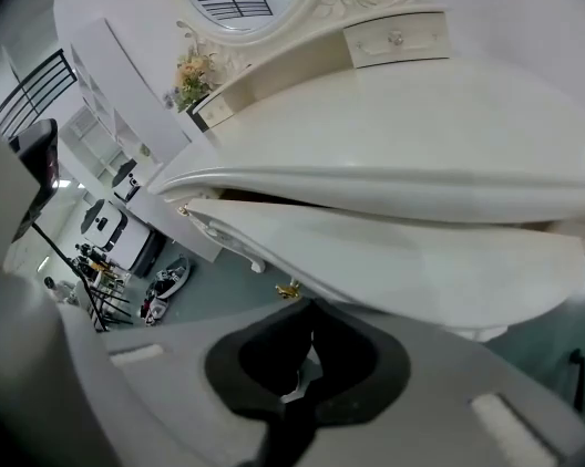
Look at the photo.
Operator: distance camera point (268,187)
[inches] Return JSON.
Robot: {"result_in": 4}
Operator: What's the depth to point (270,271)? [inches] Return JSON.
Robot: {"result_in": 41}
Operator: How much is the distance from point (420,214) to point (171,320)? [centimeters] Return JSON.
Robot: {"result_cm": 184}
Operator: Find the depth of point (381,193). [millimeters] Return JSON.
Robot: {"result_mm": 63}
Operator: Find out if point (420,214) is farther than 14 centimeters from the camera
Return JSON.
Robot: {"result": false}
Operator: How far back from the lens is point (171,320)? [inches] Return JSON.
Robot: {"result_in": 50}
